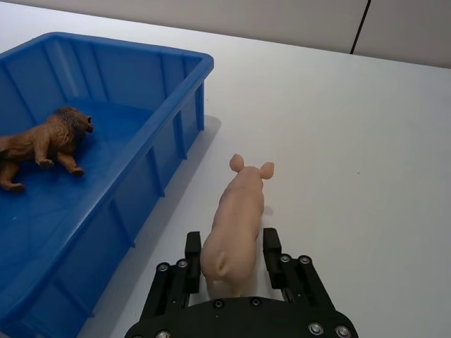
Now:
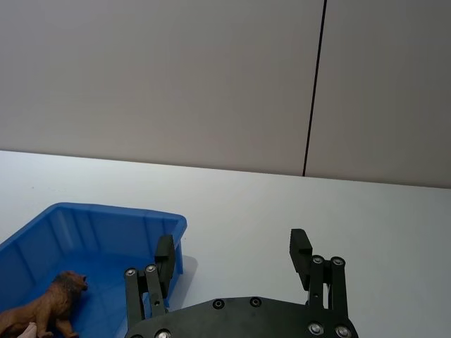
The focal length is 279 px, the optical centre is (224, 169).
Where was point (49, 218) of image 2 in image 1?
[45, 48]
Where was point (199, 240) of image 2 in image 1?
[223, 102]
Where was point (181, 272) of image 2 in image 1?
[202, 129]
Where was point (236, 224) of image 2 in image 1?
[267, 91]
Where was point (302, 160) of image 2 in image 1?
[354, 34]
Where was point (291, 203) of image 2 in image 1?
[334, 78]
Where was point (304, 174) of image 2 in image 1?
[352, 52]
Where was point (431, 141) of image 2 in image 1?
out of view
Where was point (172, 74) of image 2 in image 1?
out of view
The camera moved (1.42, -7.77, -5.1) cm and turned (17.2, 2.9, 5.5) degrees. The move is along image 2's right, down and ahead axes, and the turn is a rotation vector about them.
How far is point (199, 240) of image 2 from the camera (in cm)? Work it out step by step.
In image 1: (223, 102)
Lens distortion: small
With the camera's turn undone = (223, 102) rotated by (-17.2, -2.9, -5.5) degrees = (207, 188)
Shift in y = 188 − 240 = -52 px
Pixels from centre = 188 − 169 = 19 px
Depth = (focal length × move down − pixels from centre × move ahead) ÷ shift = (279 × (-7.77) − 19 × (-5.1)) ÷ (-52) = (-2167.83 − (-96.9)) ÷ (-52) = -2070.93 ÷ (-52) = 39.8 cm
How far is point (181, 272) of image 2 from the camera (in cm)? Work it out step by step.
In image 1: (202, 129)
Lens distortion: small
With the camera's turn undone = (202, 129) rotated by (-17.2, -2.9, -5.5) degrees = (188, 216)
Shift in y = 216 − 272 = -56 px
Pixels from centre = 216 − 169 = 47 px
Depth = (focal length × move down − pixels from centre × move ahead) ÷ shift = (279 × (-7.77) − 47 × (-5.1)) ÷ (-56) = (-2167.83 − (-239.7)) ÷ (-56) = -1928.13 ÷ (-56) = 34.4 cm
